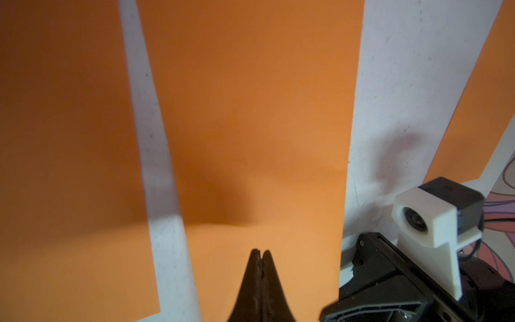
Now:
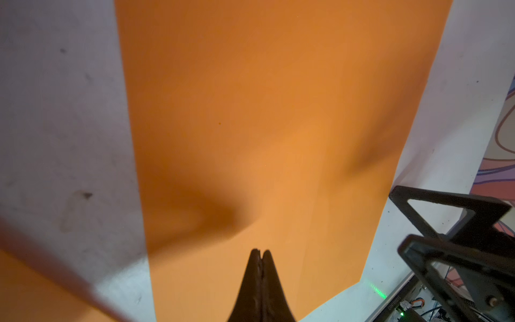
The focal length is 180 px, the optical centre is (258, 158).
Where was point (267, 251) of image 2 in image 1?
on the gripper
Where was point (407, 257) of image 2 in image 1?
moved
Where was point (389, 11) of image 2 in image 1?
out of view
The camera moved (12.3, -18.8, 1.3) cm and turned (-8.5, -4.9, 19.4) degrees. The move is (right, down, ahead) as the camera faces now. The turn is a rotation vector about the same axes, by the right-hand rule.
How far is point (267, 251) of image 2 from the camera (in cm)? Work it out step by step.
Match in image 1: it moves with the camera, so can't triangulate
Depth by eye ~ 9.1 cm
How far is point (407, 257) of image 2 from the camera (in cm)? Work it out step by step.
Match in image 1: it moved, so can't triangulate
Depth by eye ~ 11.2 cm
